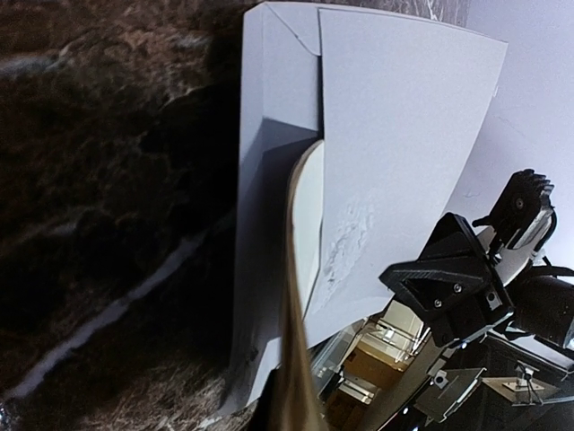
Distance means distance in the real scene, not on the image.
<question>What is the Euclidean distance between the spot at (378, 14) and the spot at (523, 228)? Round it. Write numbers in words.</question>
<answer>eighteen centimetres</answer>
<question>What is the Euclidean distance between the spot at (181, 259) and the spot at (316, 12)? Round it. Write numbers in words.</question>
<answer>seven centimetres</answer>
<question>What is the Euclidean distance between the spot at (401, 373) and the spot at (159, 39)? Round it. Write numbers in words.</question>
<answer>five hundred ninety-three centimetres</answer>
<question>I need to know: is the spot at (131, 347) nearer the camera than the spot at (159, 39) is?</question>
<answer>no</answer>
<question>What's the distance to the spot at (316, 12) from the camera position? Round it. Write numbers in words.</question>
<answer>seven centimetres</answer>
